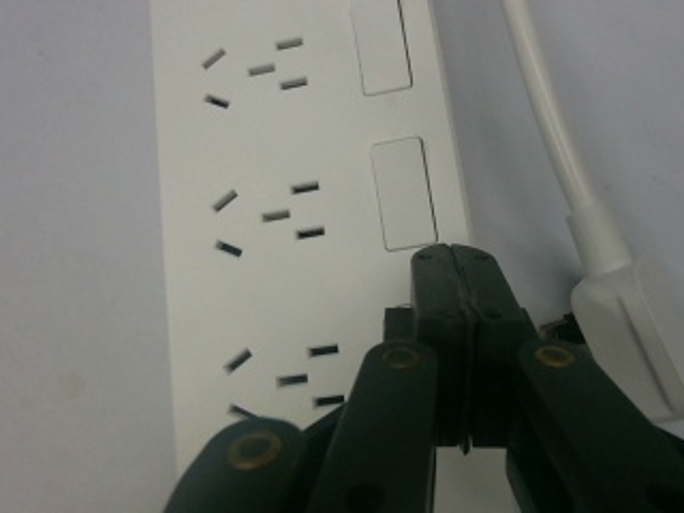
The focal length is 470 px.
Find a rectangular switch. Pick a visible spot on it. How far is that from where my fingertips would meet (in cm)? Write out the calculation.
Where the fingertips would meet: pixel (444, 283), depth ~ 11.2 cm
Rectangular switch: pixel (405, 193), depth ~ 12.2 cm
Forward = object depth - fingertip depth = 12.2 - 11.2 = 1.0 cm
Right of the fingertips ~ -0.9 cm
Down from the fingertips ~ -2.3 cm
Straight-line distance = sqrt(forward**2 + right**2 + down**2) = sqrt(1.0**2 + (-0.9)**2 + (-2.3)**2) = 2.7 cm
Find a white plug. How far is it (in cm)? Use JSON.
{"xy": [633, 321], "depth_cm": 9.8}
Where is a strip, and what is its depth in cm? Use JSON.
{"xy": [276, 161], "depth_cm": 12.9}
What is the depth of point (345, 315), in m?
0.120
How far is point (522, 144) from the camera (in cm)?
14.5
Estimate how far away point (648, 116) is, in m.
0.141
